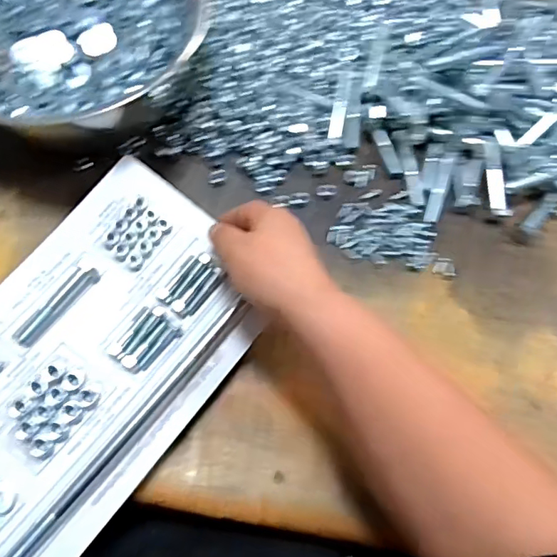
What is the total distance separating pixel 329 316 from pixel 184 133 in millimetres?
271

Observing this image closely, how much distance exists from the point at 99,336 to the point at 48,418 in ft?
0.242

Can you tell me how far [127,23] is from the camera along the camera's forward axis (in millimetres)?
480

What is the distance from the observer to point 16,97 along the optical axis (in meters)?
0.431

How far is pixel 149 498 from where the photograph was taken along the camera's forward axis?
0.392m

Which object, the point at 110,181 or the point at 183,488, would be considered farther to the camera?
the point at 110,181

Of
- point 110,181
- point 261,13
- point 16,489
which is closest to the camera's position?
point 16,489

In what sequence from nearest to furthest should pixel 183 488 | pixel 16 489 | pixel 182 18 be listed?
pixel 16 489
pixel 183 488
pixel 182 18

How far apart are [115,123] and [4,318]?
195mm

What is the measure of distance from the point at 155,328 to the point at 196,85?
0.253 m

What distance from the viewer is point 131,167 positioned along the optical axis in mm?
450

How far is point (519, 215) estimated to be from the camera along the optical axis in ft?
1.754

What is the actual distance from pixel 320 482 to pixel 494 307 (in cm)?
23.1

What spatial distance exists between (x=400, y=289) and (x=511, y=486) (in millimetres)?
228

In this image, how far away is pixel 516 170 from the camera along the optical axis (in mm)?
533

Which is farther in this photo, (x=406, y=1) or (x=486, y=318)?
(x=406, y=1)

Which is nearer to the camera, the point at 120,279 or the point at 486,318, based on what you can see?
the point at 120,279

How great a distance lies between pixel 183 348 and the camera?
0.413m

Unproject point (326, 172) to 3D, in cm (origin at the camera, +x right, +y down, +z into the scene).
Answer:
(4.3, -10.3, 53.5)

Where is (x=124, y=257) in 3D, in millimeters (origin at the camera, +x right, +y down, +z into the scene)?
(-133, -16, 427)

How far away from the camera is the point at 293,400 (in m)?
0.446

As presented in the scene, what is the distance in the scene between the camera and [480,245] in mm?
521

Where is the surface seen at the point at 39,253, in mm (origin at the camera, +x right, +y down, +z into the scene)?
(-204, -20, 421)
